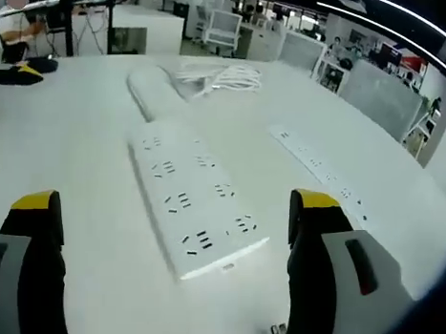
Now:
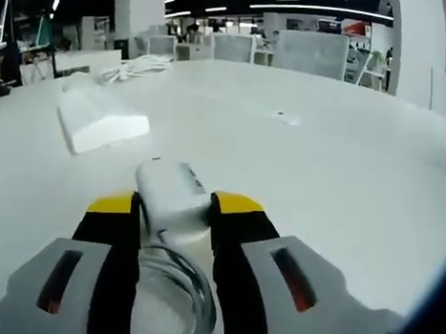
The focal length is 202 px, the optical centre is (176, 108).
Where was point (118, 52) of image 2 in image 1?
[181, 20]
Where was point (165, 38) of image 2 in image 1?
[230, 16]
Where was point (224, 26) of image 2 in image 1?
[288, 15]
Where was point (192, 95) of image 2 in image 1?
[292, 156]
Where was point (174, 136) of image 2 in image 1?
[285, 252]
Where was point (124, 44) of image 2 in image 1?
[184, 9]
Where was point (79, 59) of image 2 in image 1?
[137, 19]
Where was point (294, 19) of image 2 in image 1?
[358, 32]
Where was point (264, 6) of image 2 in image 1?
[331, 7]
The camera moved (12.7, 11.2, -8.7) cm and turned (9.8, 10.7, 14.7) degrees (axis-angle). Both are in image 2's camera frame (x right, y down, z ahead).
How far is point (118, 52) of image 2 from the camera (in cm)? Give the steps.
Same point in image 1: (181, 20)
Lens distortion: too large to triangulate
Depth by eye ~ 221.8 cm
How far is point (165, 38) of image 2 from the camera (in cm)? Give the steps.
Same point in image 1: (230, 16)
Lens distortion: too large to triangulate
Depth by eye ~ 302.8 cm
